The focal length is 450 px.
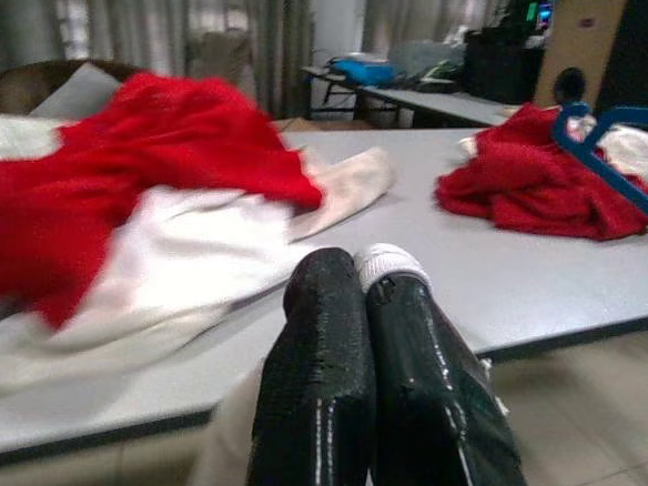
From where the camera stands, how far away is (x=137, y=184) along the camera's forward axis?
35.9cm

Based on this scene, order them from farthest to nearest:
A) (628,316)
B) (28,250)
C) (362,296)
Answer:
(628,316) > (28,250) > (362,296)

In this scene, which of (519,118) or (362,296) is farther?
(519,118)

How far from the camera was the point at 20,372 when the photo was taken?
24.8 centimetres

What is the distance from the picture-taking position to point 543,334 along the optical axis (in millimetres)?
336

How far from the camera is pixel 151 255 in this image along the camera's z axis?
31.4 centimetres

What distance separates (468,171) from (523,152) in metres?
0.06

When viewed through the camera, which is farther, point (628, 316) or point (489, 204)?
point (489, 204)

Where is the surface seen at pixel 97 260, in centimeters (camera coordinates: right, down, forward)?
(-13.9, 1.1, 27.6)

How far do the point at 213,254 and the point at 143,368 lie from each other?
0.10 metres

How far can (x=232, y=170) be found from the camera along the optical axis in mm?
420

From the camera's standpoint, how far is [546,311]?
36.6 centimetres

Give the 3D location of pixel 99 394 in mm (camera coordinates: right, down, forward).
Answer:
(-123, 83, 247)

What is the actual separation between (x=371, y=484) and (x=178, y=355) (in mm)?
240

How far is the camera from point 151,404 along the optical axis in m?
0.24

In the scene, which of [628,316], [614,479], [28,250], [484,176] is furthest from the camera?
[614,479]

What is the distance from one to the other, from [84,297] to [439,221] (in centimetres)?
37.3

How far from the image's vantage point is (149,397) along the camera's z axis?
24.9 cm

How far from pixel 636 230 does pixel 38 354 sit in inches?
22.49

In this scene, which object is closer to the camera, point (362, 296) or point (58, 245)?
point (362, 296)

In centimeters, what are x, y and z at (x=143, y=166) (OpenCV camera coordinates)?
(-14.7, -6.2, 36.5)

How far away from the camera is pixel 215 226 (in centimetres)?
36.0

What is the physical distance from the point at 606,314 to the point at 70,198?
411 millimetres
